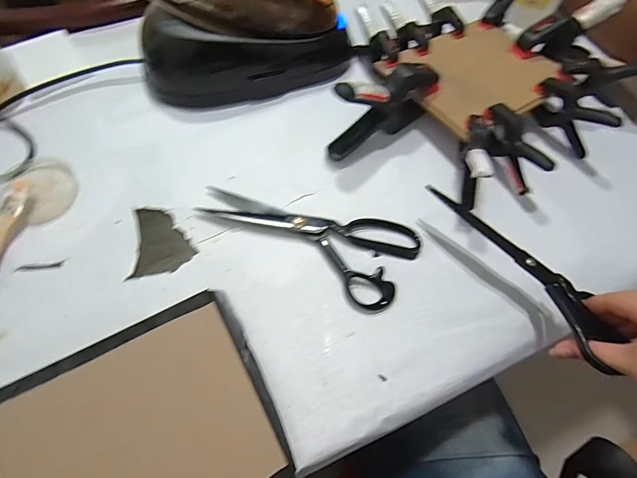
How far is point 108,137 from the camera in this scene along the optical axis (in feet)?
1.582

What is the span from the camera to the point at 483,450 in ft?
1.466

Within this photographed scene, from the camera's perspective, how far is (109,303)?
37.6cm

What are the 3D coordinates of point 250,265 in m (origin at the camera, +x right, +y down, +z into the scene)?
(-0.073, 0.029, 0.402)

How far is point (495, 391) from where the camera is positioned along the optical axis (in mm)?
520

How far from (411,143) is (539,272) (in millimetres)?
232

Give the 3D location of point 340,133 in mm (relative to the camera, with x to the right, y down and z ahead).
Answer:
(29, -136, 483)

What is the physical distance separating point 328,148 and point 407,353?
10.51 inches

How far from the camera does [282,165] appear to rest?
18.75 inches

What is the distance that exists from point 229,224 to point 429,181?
0.254 meters

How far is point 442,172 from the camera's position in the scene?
0.477m

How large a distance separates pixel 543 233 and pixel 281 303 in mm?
328

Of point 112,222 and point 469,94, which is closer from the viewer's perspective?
point 112,222

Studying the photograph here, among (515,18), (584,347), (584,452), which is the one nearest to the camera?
(584,347)

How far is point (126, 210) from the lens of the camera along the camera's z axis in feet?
1.420

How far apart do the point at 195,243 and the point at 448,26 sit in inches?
19.56

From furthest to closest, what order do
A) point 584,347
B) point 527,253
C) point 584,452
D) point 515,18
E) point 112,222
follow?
point 515,18 > point 584,452 > point 112,222 > point 527,253 > point 584,347

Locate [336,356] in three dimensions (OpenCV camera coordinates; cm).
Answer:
(1.8, 11.5, 36.2)

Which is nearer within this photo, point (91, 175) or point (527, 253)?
point (527, 253)

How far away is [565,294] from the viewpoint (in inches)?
13.98

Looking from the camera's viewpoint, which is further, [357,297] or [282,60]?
[282,60]

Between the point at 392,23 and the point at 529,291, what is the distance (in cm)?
42.5

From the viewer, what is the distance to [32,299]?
14.64 inches
